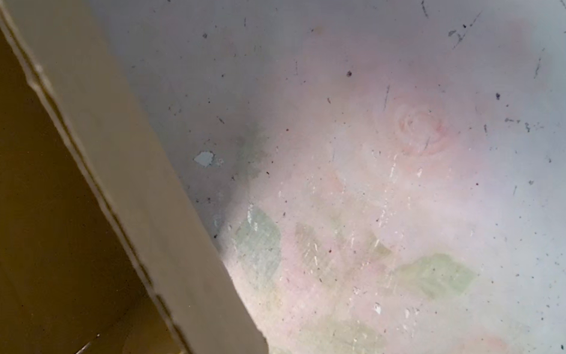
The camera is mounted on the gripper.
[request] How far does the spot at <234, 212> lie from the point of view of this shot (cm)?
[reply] Roughly 26.9 cm.
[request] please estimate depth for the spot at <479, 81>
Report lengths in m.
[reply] Roughly 0.273 m.
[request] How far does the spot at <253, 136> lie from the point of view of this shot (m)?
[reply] 0.268 m, roughly.
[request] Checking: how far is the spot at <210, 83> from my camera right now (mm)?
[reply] Depth: 265 mm.
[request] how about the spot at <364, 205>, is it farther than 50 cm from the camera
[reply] No.
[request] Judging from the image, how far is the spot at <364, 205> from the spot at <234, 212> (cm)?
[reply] It's about 8.6 cm.
